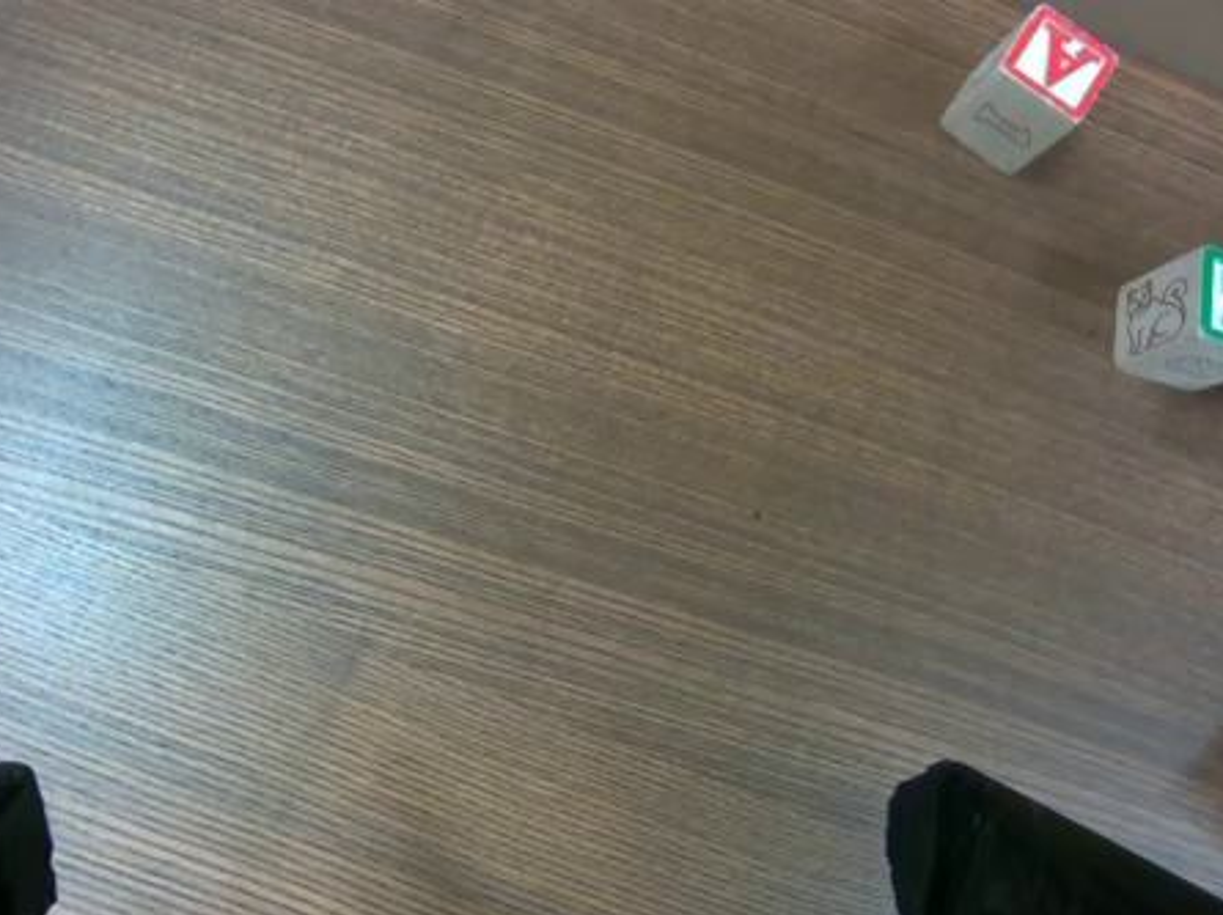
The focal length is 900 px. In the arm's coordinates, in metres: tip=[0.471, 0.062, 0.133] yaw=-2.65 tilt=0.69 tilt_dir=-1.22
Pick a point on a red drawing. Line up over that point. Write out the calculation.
Red drawing: pixel (1062, 59)
Going straight down, the gripper lands at: (420, 745)
Gap right in the image ~ 0.185 m
Gap up in the image ~ 0.202 m
Image right, in the arm's axes = (cos(yaw), sin(yaw)) = (cos(-2.65), sin(-2.65)) = (-0.882, -0.472)
Image up, in the arm's axes = (-sin(yaw), cos(yaw)) = (0.472, -0.882)
Move = gap right * image right + gap up * image up = 0.185 * (-0.882, -0.472) + 0.202 * (0.472, -0.882) = (-0.068, -0.265) m
New position = tip + move = (0.471, 0.062) + (-0.068, -0.265) = (0.403, -0.203) m
Length of the move = sqrt((-0.068)**2 + (-0.265)**2) = 0.274 m
Lined up before the move (within 0.02 m)? 0.274 >= 0.02, so no
